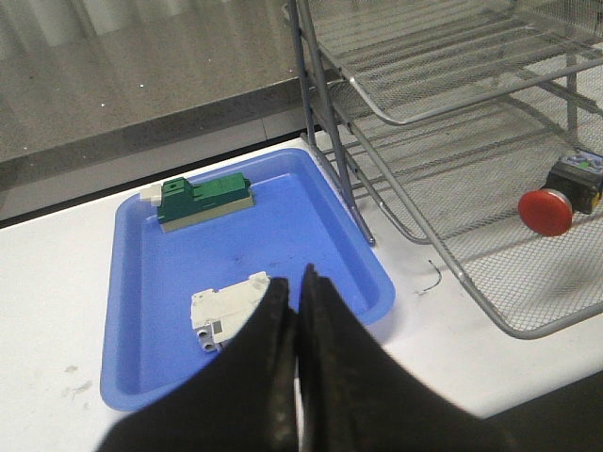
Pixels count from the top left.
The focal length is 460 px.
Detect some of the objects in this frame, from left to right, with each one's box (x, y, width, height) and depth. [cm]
- blue tray: [101, 149, 294, 262], 43.7 cm
- white plastic part: [139, 184, 23, 23], 56.3 cm
- green plastic part: [157, 172, 96, 60], 56.5 cm
- white plastic part: [191, 271, 78, 81], 40.6 cm
- red and black object: [518, 150, 85, 86], 33.9 cm

